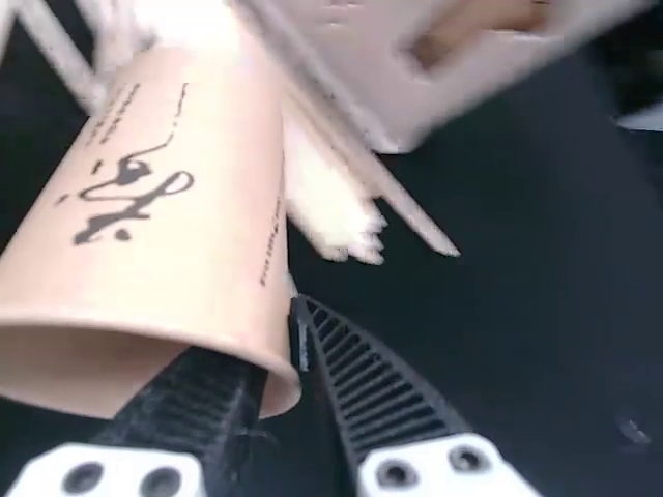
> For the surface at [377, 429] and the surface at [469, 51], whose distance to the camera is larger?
The surface at [469, 51].
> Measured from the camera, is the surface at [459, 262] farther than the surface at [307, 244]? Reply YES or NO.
YES.
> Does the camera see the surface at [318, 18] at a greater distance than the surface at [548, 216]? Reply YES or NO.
NO.
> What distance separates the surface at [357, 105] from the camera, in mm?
About 270 mm.
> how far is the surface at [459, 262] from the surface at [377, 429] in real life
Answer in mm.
About 213 mm.
